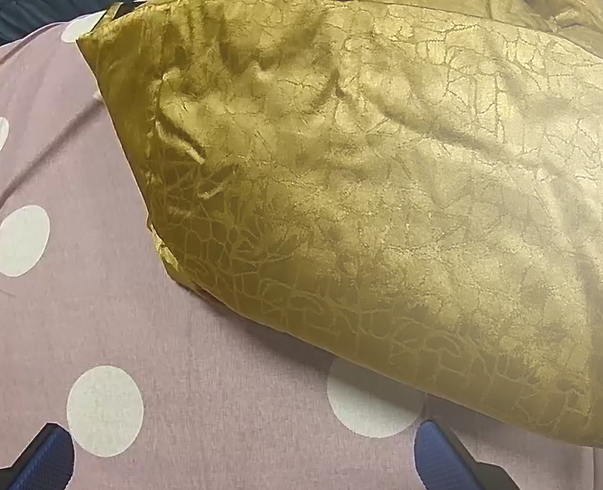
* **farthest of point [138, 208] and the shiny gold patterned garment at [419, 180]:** point [138, 208]
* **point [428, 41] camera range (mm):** 193
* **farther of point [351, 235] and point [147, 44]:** point [147, 44]
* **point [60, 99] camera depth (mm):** 392
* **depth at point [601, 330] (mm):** 159
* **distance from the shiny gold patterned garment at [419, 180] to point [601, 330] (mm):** 112
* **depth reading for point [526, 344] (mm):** 174
